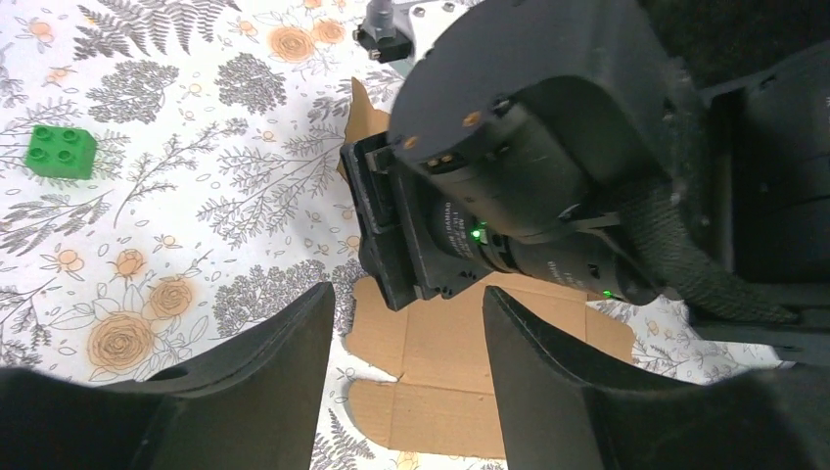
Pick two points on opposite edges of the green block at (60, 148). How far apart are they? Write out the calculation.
Real size ≈ 3.6 cm
Edge pixels: (57, 178), (63, 127)
Size in the image = sqrt((63 - 57)^2 + (178 - 127)^2) = 51 px
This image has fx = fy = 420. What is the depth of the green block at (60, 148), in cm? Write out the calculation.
Depth = focal length * real size / size in the image = 420 * 3.6 / 51 = 29.6 cm
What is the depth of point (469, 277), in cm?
24.7
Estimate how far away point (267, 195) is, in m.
0.345
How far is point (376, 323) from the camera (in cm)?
33.8
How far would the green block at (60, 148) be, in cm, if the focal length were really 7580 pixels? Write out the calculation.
Depth = focal length * real size / size in the image = 7580 * 3.6 / 51 = 535.1 cm
